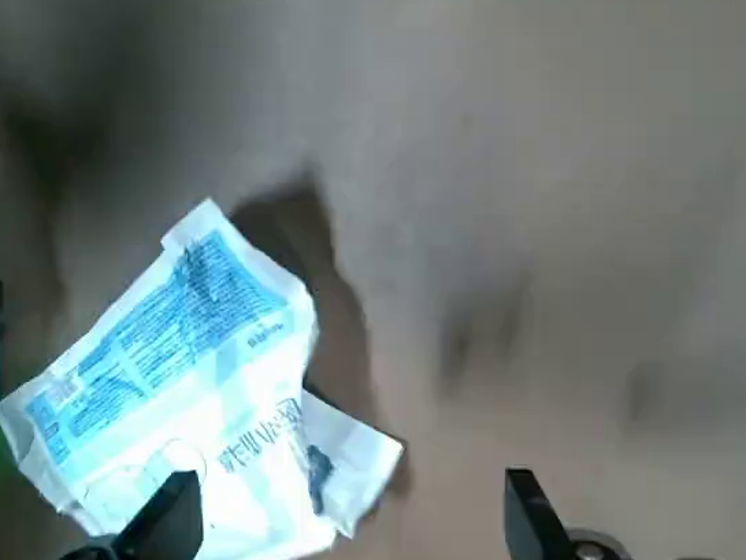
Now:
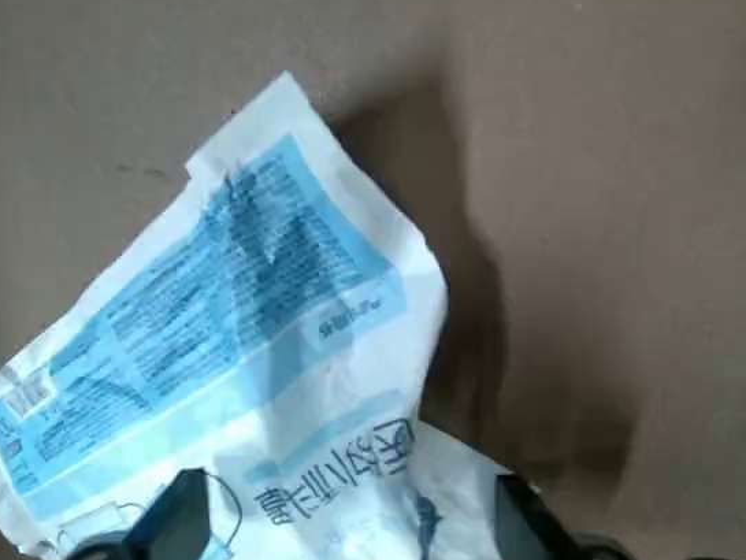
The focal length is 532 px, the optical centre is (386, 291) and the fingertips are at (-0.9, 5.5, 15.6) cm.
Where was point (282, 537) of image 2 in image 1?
[231, 480]
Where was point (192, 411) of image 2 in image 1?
[172, 397]
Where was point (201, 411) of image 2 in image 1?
[178, 397]
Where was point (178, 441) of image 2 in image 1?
[164, 418]
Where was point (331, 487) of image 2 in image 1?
[259, 445]
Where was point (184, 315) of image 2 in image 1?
[165, 333]
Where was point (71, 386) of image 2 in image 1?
[93, 383]
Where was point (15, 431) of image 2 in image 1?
[54, 417]
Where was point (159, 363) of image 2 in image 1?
[150, 365]
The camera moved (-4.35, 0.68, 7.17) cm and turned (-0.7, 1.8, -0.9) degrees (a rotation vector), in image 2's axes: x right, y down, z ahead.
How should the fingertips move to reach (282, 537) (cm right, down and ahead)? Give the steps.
Same point in image 1: (231, 480)
Lens distortion: small
Without the rotation = (231, 480) rotated by (0.7, -1.8, 0.9) degrees = (210, 472)
Shift in x = 210 - 282 = -72 px
Pixels from centre = 210 - 386 = -176 px
Depth = (focal length × move right - pixels from centre × move ahead) / shift = (532 × (-4.35) - (-176) × 7.17) / (-72) = (-2314.2 - (-1261.92)) / (-72) = -1052.28 / (-72) = 14.6 cm
Right of the camera = (x - centre x) × depth / focal length = (282 - 386) × 14.6 / 532 = -2.9 cm
Down from the camera = (y - centre y) × depth / focal length = (537 - 291) × 14.6 / 532 = 6.8 cm
From the fingertips = (right, down, depth) - fingertips = (-2.9, 6.8, 14.6) - (-0.9, 5.5, 15.6) = (-2.0, 1.3, -1.0) cm
Would closing now pinch that exact spot? maybe
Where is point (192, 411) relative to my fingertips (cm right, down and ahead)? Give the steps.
Same point in image 1: (172, 397)
Lens distortion: small
Without the rotation = (172, 397) rotated by (0.7, -1.8, 0.9) degrees = (151, 388)
Shift in x = 151 - 192 = -41 px
Pixels from centre = 151 - 386 = -235 px
Depth = (focal length × move right - pixels from centre × move ahead) / shift = (532 × (-4.35) - (-235) × 7.17) / (-41) = (-2314.2 - (-1684.95)) / (-41) = -629.25 / (-41) = 15.3 cm
Right of the camera = (x - centre x) × depth / focal length = (192 - 386) × 15.3 / 532 = -5.6 cm
Down from the camera = (y - centre y) × depth / focal length = (411 - 291) × 15.3 / 532 = 3.5 cm
From the fingertips = (right, down, depth) - fingertips = (-5.6, 3.5, 15.3) - (-0.9, 5.5, 15.6) = (-4.7, -2.0, -0.3) cm
Would closing now pinch that exact spot? no
